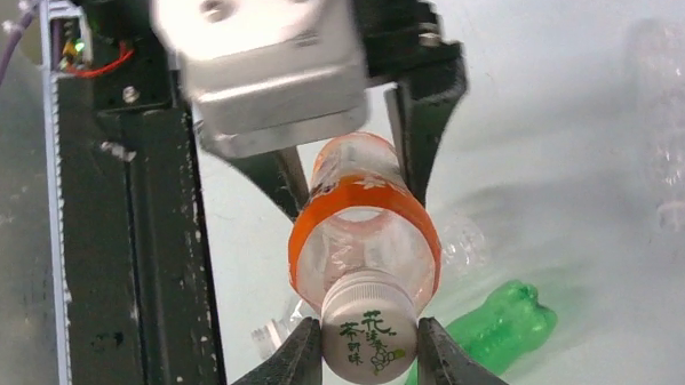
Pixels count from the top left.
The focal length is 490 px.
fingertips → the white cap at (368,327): 0.8 centimetres
